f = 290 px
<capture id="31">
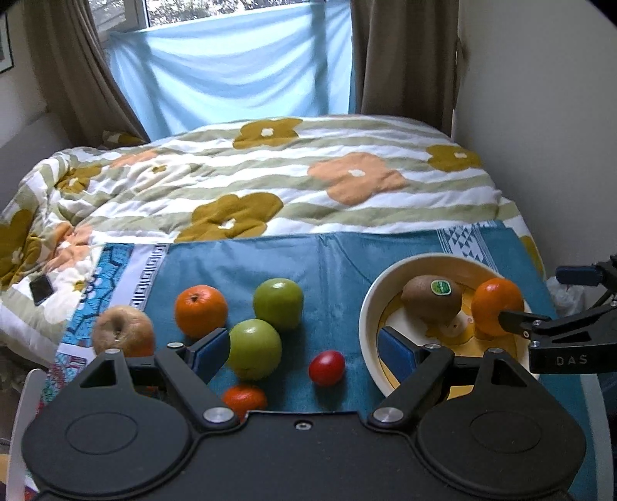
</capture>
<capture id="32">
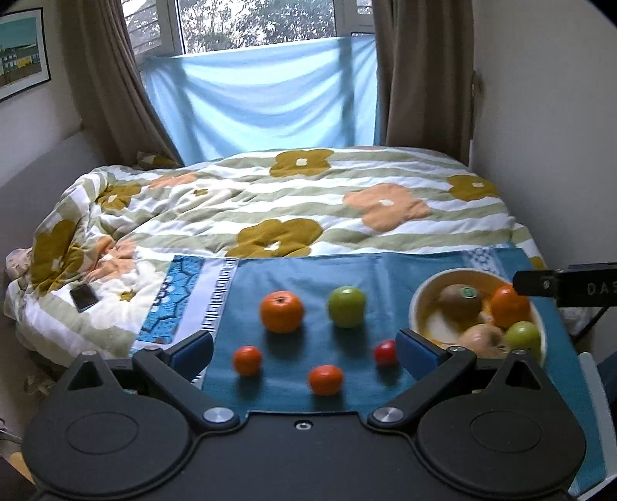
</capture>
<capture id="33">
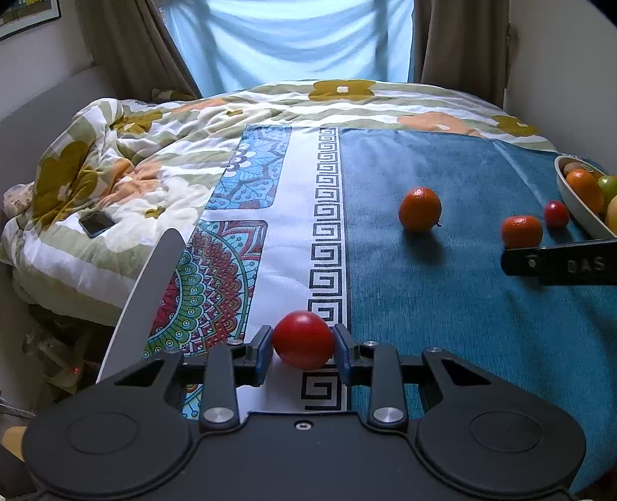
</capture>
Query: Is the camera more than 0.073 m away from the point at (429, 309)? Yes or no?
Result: yes
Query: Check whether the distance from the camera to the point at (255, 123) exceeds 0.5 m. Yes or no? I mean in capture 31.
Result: yes
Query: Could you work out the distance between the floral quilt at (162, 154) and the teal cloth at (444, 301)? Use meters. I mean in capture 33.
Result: about 0.91 m
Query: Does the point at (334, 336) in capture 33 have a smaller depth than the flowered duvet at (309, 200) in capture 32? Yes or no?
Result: yes
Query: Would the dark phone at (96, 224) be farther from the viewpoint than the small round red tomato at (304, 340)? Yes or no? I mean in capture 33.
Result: yes
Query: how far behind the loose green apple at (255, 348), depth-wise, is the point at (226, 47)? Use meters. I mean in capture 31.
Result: about 0.86 m
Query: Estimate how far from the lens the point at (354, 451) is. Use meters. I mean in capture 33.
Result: about 0.05 m
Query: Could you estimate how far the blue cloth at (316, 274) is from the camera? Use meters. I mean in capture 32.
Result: about 0.44 m
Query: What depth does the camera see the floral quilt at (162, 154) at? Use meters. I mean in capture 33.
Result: about 0.80 m
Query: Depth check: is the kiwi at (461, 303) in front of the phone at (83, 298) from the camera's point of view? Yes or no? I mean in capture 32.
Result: yes
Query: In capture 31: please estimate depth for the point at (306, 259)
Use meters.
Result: about 0.35 m
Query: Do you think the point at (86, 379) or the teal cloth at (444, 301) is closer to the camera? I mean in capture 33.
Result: the teal cloth at (444, 301)
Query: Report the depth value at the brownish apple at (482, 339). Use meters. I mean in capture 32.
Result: about 0.25 m
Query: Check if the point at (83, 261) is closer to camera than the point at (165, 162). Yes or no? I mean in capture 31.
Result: yes
